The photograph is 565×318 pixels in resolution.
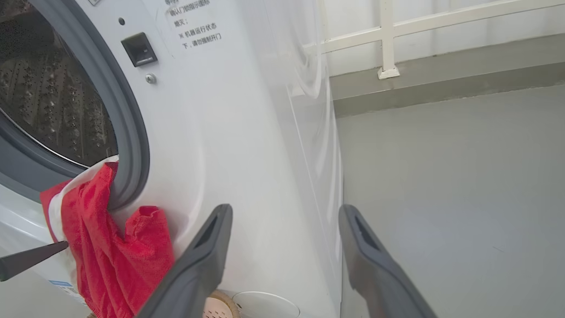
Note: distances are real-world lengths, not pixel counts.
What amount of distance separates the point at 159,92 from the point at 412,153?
0.692 metres

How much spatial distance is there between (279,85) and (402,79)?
2.905 feet

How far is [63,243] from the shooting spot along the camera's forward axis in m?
0.343

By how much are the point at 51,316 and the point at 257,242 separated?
68.5cm

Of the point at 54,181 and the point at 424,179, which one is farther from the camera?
the point at 424,179

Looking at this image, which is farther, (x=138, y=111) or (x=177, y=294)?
(x=138, y=111)

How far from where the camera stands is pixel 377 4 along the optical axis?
2.862 feet

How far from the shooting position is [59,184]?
0.365 metres

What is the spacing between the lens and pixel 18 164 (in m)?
0.371

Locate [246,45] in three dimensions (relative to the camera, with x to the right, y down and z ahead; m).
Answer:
(-0.022, -0.072, 0.171)

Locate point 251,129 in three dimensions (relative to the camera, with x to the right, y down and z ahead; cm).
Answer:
(-2.3, -2.2, 20.7)

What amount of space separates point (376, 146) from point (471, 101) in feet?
1.158

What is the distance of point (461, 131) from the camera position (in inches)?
29.65

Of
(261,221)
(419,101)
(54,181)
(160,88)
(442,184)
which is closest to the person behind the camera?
(160,88)

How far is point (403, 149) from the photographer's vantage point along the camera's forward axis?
2.515 ft

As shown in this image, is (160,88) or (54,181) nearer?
(160,88)

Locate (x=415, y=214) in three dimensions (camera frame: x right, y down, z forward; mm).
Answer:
(288, 119, 575)

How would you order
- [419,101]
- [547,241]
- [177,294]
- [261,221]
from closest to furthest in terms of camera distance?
1. [177,294]
2. [261,221]
3. [547,241]
4. [419,101]

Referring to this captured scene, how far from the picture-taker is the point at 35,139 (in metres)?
0.413

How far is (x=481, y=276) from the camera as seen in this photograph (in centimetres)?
43.1

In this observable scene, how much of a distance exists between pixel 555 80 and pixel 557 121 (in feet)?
0.789

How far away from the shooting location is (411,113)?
2.947 feet

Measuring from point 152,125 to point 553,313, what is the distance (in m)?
0.576
